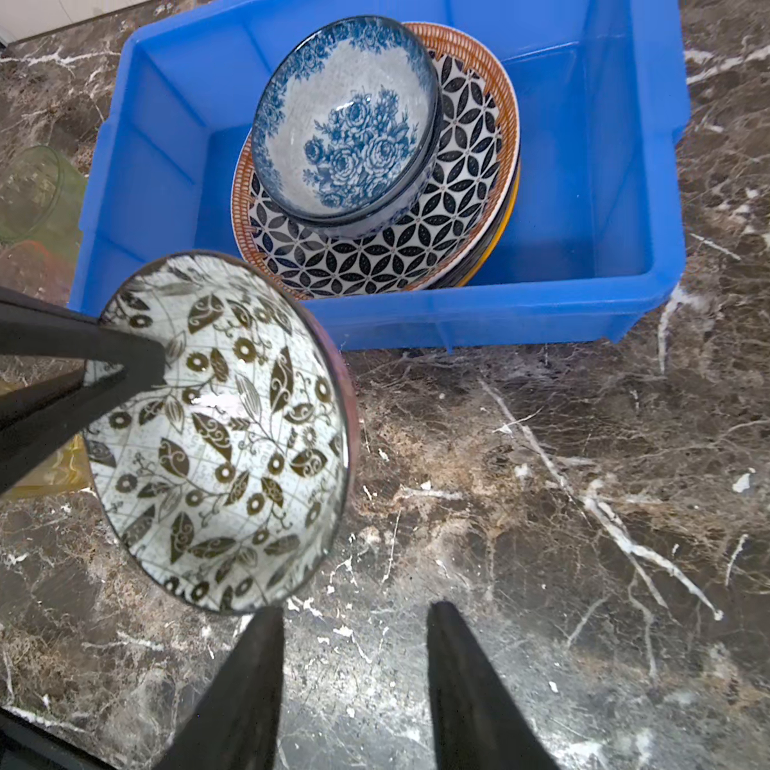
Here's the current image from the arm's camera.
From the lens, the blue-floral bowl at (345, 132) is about 29.7 cm away.
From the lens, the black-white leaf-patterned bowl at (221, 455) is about 19.7 cm away.
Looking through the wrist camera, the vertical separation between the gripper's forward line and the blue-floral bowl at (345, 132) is 9.7 cm up.
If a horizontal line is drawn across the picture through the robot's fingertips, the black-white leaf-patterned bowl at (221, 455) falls above it.
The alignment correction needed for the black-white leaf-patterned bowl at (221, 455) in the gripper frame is 5.9 cm to the left and 3.0 cm down.
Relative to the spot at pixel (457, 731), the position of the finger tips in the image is higher.
